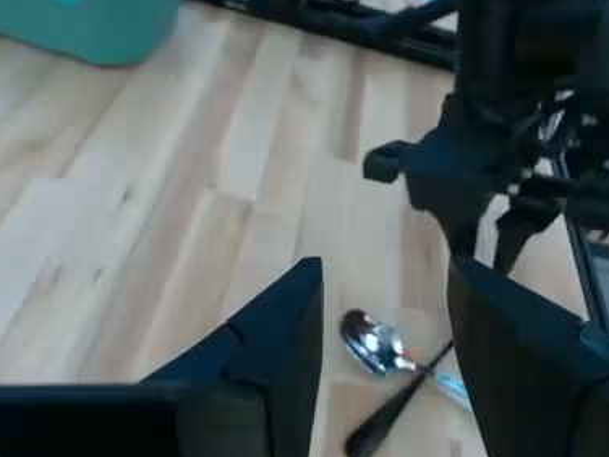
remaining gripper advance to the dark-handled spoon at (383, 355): 8.9 inches
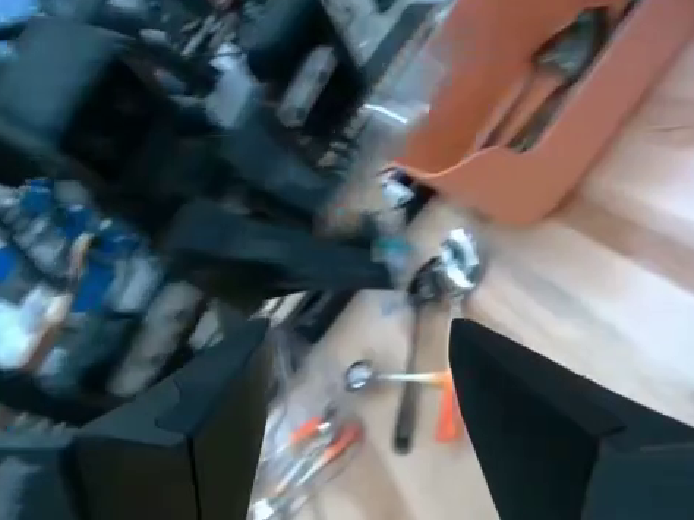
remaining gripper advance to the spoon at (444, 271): 14.1 inches
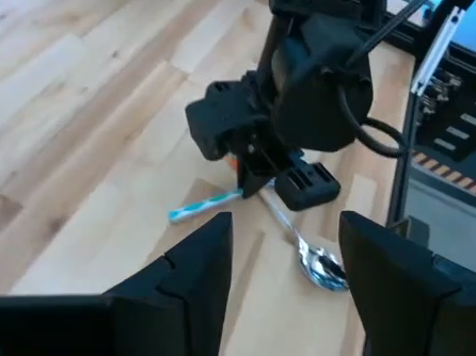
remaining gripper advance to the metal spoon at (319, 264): 8.5 inches
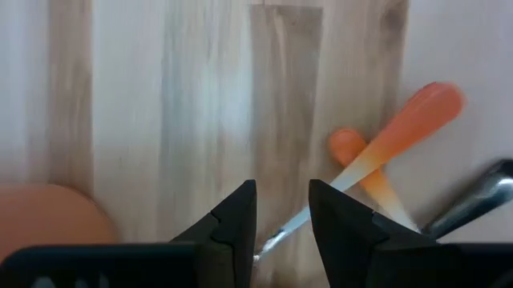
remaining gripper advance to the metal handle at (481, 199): 0.8 inches
